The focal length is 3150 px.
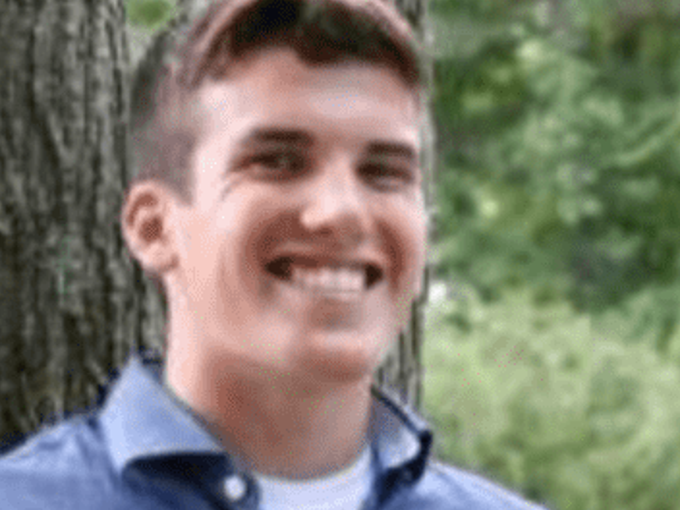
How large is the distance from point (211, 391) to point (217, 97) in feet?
0.68

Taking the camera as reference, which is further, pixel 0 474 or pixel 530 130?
pixel 530 130

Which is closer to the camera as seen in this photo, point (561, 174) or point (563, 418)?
point (563, 418)

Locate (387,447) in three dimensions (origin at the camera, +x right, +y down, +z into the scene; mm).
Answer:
(35, 142, 2321)

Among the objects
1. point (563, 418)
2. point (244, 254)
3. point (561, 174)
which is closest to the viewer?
point (244, 254)

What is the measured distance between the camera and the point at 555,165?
53.5 feet

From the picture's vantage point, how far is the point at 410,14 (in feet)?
9.19

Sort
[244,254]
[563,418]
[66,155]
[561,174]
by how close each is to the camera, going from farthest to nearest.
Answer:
[561,174] > [563,418] > [66,155] > [244,254]

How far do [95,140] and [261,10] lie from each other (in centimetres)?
42

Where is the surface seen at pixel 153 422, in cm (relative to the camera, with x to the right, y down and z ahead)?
(-13, 12, 221)

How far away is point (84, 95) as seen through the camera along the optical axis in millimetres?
2567

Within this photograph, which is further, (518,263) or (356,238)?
(518,263)

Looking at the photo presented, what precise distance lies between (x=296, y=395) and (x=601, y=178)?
14.5 m

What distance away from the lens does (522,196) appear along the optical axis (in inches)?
671

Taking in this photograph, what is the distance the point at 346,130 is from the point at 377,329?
5.5 inches

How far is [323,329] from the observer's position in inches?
84.3

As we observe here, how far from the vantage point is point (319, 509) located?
7.36 feet

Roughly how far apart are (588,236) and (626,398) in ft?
14.5

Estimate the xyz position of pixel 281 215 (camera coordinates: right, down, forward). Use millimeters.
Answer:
(-40, -27, 2153)

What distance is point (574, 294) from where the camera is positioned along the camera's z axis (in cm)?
1619

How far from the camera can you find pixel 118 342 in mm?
2550

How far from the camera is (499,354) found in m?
12.4

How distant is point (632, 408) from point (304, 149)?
10.2m
